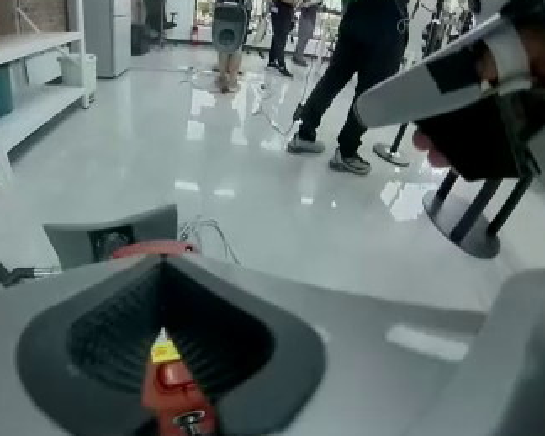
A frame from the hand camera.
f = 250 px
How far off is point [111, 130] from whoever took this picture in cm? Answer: ~129 cm
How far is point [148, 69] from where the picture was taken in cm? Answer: ~238 cm
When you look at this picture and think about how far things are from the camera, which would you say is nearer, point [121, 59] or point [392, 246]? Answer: point [392, 246]
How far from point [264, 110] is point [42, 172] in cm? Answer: ~178 cm
